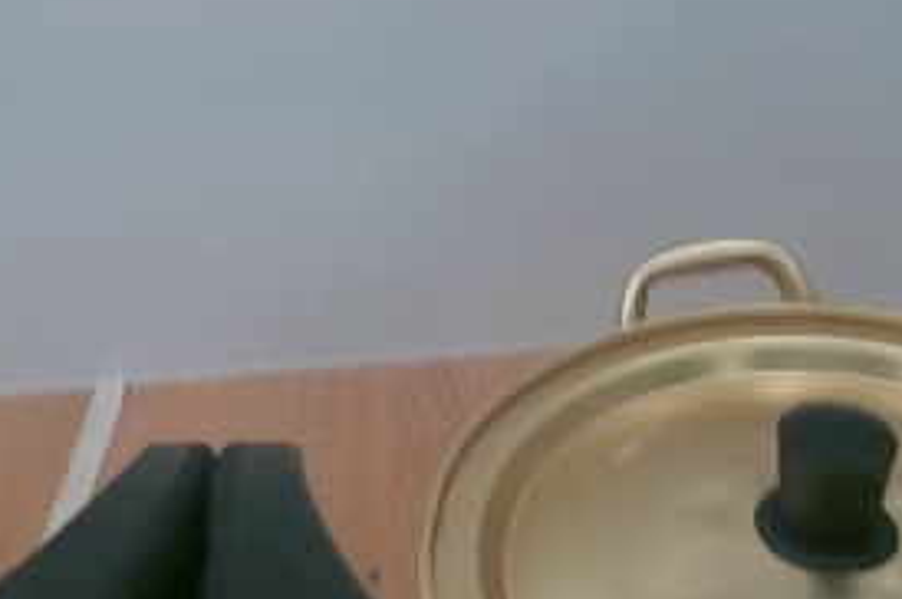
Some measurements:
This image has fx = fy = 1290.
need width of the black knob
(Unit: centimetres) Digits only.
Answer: 2
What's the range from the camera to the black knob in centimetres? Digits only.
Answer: 25
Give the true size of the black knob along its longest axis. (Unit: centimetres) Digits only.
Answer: 3
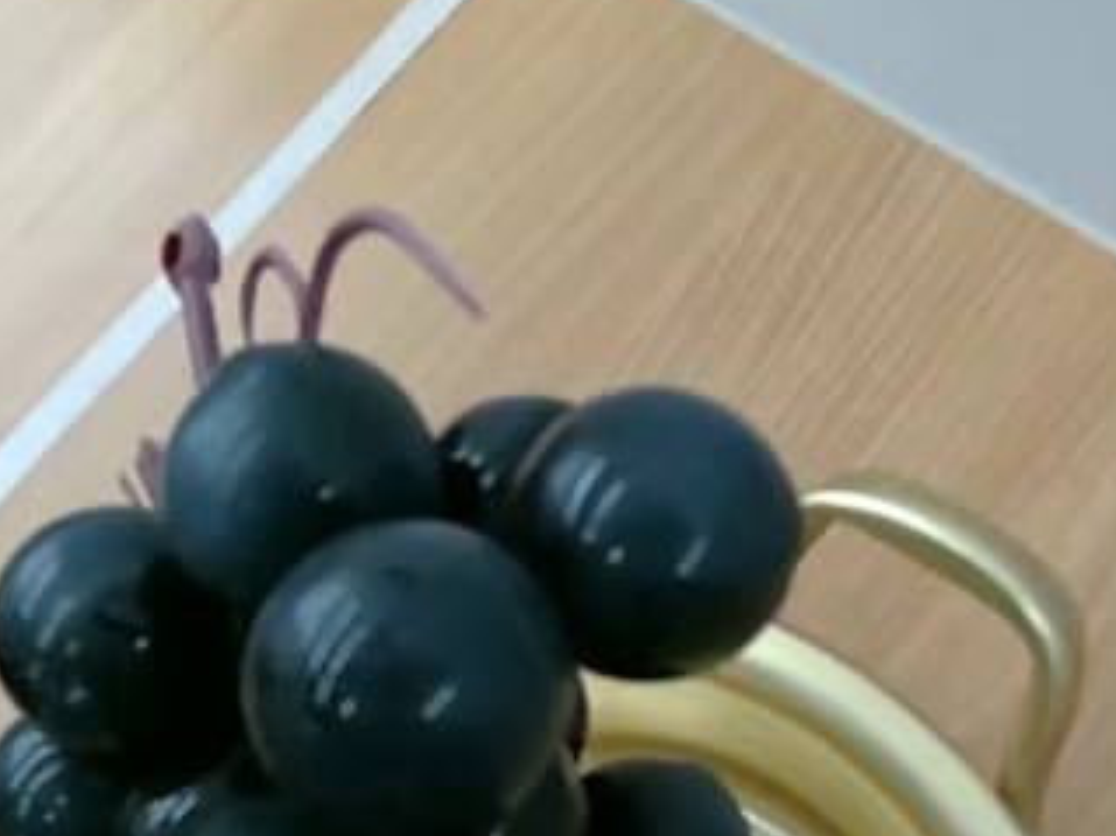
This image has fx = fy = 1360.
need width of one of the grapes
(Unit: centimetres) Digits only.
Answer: 2
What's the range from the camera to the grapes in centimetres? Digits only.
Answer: 9
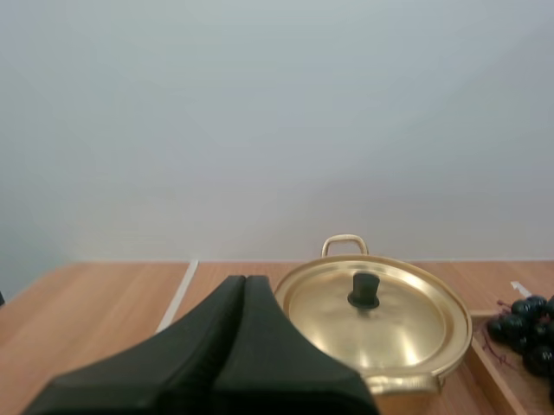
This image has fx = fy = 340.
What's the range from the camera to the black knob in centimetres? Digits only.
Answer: 28
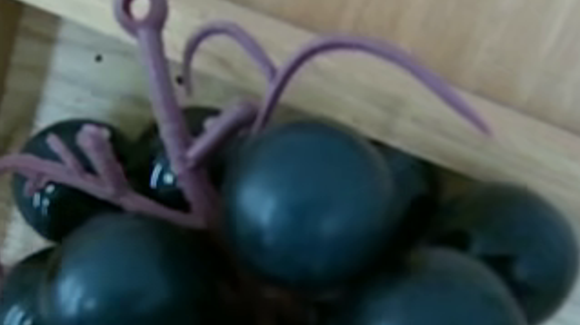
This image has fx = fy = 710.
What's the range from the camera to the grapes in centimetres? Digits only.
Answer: 7
